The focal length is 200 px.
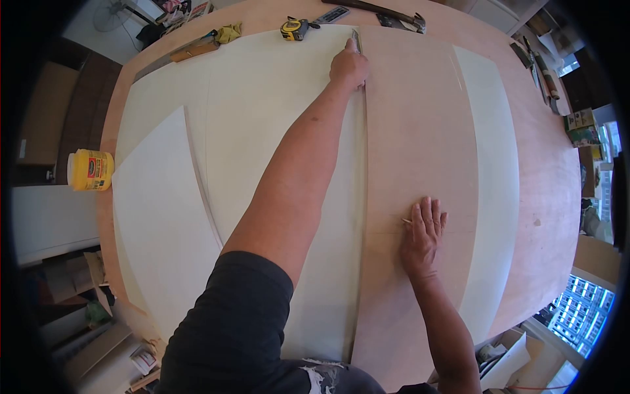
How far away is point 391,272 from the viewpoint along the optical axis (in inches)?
15.80

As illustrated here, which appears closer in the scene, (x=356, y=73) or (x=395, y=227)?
(x=356, y=73)

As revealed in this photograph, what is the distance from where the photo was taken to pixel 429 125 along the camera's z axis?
379mm

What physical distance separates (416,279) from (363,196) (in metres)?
0.204

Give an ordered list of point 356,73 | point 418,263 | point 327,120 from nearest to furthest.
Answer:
point 327,120 → point 356,73 → point 418,263

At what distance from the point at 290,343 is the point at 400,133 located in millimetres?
575

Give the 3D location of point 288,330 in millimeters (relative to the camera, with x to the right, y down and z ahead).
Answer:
(-79, 318, 425)

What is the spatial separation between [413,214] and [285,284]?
12.01 inches

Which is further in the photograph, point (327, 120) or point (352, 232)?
point (352, 232)

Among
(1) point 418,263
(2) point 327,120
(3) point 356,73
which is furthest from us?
(1) point 418,263

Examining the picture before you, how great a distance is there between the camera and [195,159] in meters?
0.440

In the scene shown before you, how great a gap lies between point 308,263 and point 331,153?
0.831ft

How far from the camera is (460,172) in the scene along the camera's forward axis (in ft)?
1.234

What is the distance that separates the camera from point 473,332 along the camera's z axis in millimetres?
383

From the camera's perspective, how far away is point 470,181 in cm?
37.4

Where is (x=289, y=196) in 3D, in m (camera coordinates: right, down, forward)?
(-0.033, -0.007, 0.218)

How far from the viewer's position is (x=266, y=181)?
0.231m

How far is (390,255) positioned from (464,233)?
0.193 metres

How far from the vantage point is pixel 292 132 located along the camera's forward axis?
0.258m

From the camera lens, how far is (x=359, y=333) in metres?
0.408

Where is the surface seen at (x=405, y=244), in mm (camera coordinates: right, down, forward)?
(172, 84, 373)

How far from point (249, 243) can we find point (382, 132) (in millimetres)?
342

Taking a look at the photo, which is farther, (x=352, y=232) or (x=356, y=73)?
(x=352, y=232)
